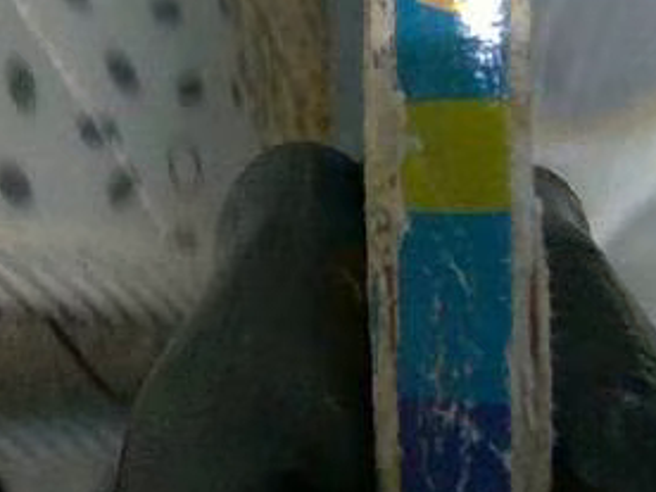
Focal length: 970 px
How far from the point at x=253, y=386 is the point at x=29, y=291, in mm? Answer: 101
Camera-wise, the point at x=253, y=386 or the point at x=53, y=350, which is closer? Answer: point at x=253, y=386
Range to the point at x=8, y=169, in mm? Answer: 152
